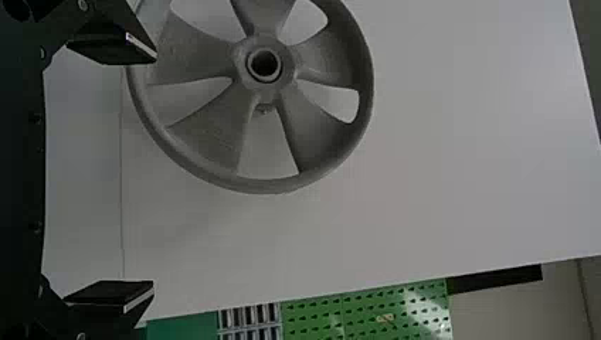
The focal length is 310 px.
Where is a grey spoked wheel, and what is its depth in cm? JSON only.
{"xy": [265, 65], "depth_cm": 35.6}
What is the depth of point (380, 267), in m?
0.451
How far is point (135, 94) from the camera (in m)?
0.303
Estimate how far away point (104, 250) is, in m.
0.397
